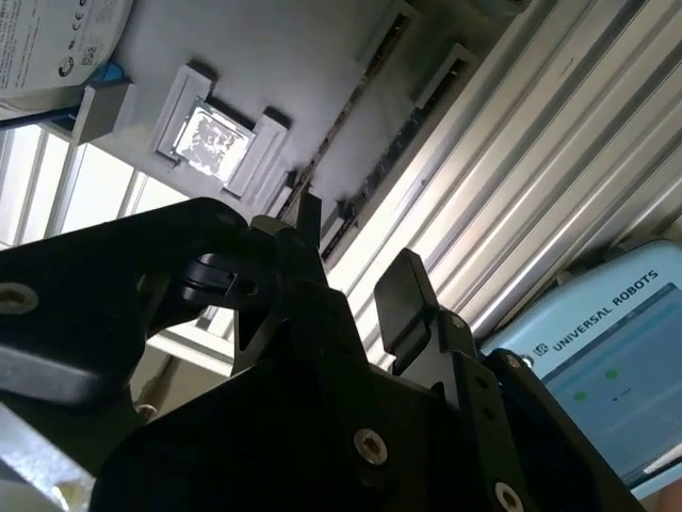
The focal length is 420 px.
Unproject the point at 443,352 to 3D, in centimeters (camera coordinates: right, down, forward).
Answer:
(2.5, 2.4, 10.3)

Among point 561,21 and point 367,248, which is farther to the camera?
point 367,248

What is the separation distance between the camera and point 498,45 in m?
0.232

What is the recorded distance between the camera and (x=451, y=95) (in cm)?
23.7

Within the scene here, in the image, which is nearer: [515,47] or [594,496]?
[594,496]

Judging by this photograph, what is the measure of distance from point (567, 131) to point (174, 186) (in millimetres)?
244

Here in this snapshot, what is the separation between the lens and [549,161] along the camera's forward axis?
0.263 m

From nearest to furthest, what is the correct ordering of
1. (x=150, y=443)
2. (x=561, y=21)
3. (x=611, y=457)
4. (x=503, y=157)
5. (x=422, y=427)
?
(x=150, y=443) < (x=422, y=427) < (x=561, y=21) < (x=503, y=157) < (x=611, y=457)

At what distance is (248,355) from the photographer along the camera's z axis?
9.8cm

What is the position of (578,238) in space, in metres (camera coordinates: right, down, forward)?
(0.164, -0.012, 0.288)

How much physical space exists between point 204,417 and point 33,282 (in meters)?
0.036

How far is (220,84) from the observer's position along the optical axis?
0.235 meters

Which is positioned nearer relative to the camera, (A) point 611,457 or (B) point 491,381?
(B) point 491,381

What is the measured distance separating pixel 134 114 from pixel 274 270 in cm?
19.2

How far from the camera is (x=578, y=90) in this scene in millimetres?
243

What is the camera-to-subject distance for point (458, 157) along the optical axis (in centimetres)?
26.2

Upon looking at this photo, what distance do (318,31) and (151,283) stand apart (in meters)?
0.187

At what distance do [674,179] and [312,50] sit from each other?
0.791 feet

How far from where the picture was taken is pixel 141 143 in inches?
9.83

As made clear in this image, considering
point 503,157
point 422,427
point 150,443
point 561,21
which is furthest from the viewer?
point 503,157

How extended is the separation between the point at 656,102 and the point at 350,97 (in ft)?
0.595

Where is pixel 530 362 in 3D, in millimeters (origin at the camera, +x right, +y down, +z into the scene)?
(134, 76, 297)

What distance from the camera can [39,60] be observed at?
6.75 inches
